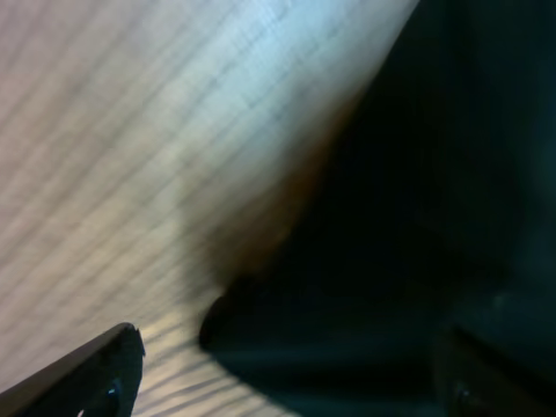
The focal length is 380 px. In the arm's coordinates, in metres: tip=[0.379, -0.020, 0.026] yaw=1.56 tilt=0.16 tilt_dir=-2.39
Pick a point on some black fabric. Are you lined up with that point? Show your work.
Black fabric: at (480, 226)
Where the gripper would land: (299, 279)
Gap right in the picture ~ 0.056 m
Gap up in the picture ~ 0.021 m
Picture right, in the arm's axes = (cos(yaw), sin(yaw)) = (cos(1.56), sin(1.56)) = (0.011, 1.000)
Picture up, in the arm's axes = (-sin(yaw), cos(yaw)) = (-1.000, 0.011)
Move = gap right * picture right + gap up * picture up = 0.056 * (0.011, 1.000) + 0.021 * (-1.000, 0.011) = (-0.020, 0.056) m
Goal = tip + move = (0.379, -0.020) + (-0.020, 0.056) = (0.359, 0.036) m
Distance to move = sqrt((-0.020)**2 + 0.056**2) = 0.059 m
Lined up (within 0.02 m)? 0.059 >= 0.02, so no
